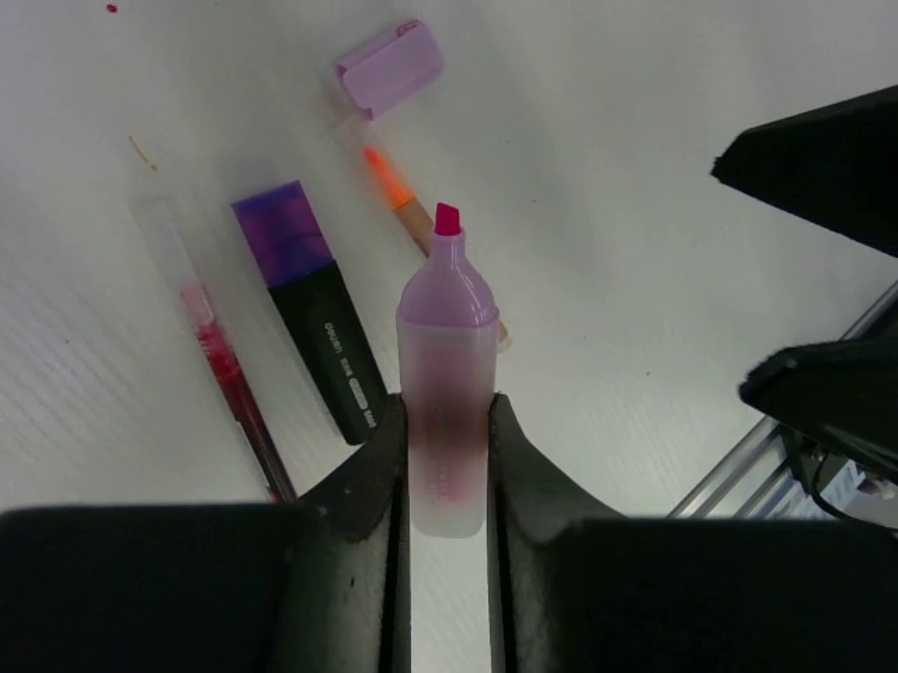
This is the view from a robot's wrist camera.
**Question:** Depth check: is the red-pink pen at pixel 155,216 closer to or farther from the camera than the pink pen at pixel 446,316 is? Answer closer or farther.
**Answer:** farther

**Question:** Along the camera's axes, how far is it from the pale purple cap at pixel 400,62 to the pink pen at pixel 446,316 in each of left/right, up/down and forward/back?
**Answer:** right by 2 centimetres / down by 10 centimetres / back by 8 centimetres

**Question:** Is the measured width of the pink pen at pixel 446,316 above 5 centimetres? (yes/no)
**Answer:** no

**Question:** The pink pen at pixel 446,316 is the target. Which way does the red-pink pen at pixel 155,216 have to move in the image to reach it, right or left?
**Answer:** right

